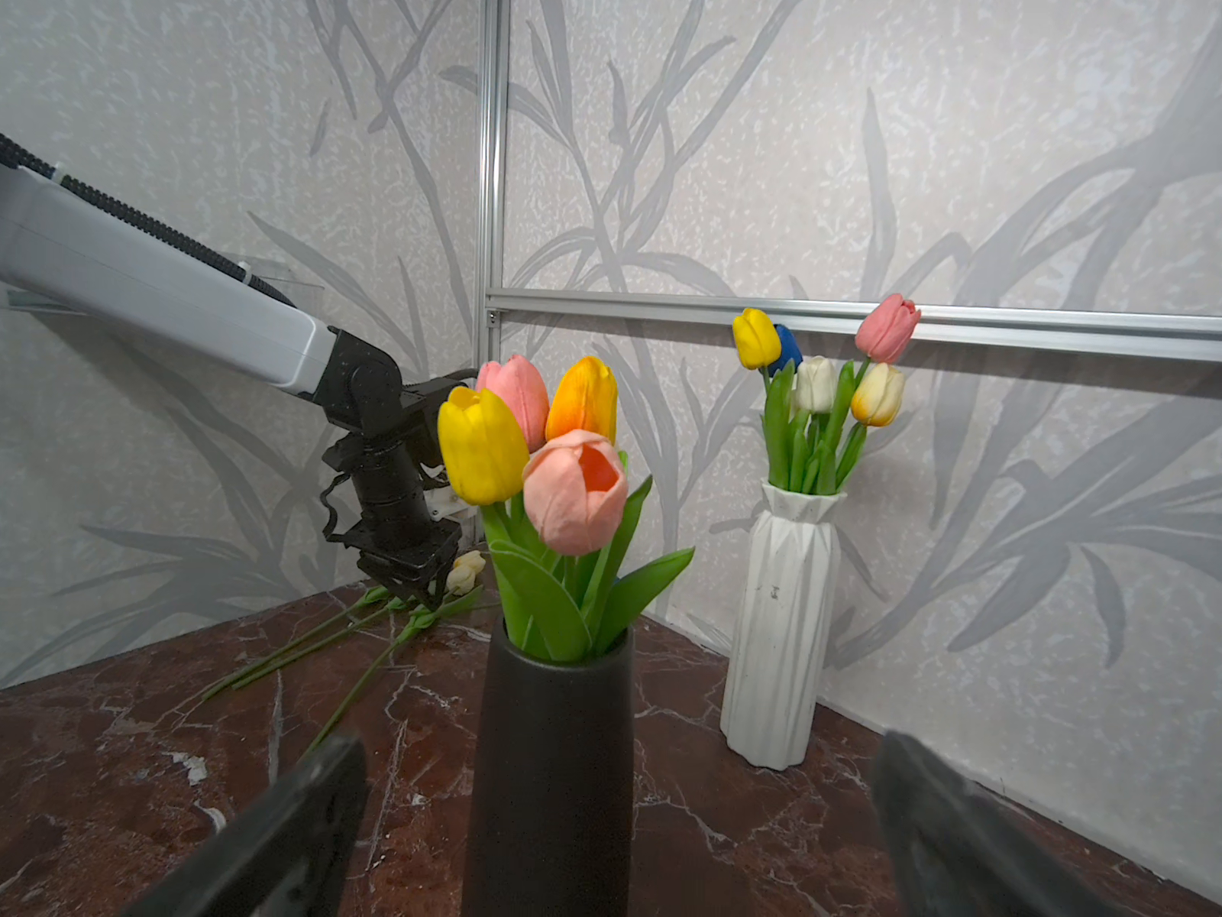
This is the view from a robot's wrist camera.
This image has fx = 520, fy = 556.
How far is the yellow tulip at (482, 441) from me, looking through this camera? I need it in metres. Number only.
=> 0.200
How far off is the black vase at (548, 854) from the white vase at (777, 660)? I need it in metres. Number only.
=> 0.268
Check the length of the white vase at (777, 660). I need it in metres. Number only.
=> 0.239
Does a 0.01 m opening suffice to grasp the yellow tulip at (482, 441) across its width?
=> no
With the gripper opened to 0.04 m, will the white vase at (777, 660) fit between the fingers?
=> no
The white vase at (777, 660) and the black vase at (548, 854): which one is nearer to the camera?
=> black vase
